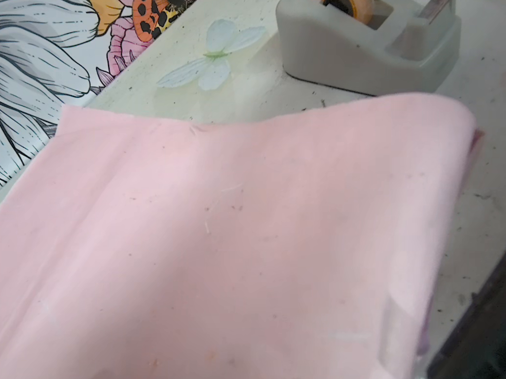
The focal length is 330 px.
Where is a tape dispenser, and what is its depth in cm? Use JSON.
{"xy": [366, 50], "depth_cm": 20.7}
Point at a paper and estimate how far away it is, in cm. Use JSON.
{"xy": [213, 252], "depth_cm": 10.8}
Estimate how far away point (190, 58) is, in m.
0.346
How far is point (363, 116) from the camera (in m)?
0.096
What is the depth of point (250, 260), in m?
0.097
